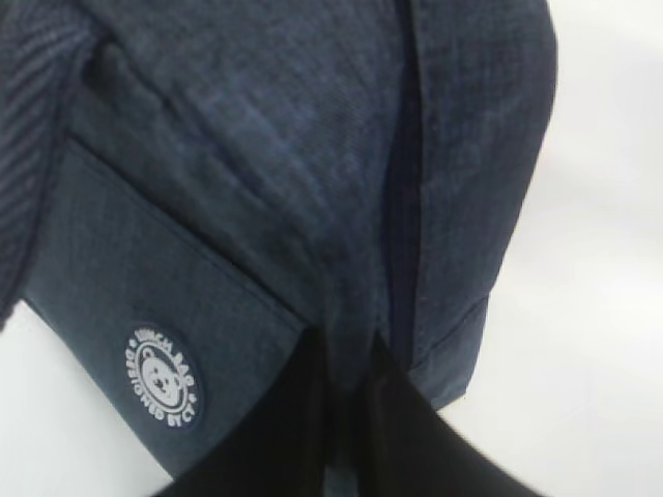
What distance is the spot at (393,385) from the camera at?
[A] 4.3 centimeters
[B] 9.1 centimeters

[B] 9.1 centimeters

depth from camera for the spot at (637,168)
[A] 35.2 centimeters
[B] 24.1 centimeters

[A] 35.2 centimeters

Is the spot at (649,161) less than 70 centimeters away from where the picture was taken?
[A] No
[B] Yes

[B] Yes

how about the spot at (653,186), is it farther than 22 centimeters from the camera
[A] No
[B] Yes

[B] Yes

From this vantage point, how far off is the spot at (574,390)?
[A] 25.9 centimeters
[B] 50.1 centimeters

[A] 25.9 centimeters

